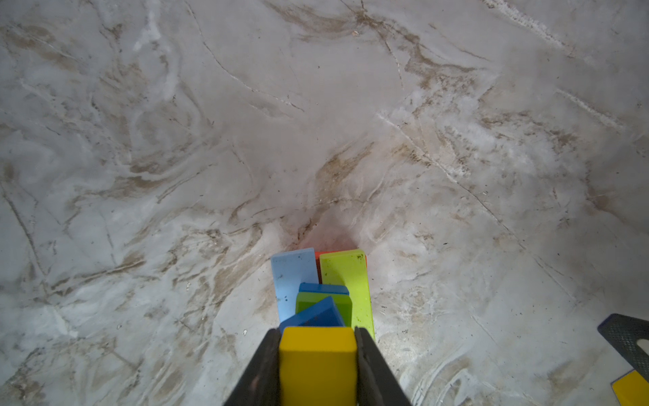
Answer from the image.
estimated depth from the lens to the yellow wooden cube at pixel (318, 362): 7.9 centimetres.
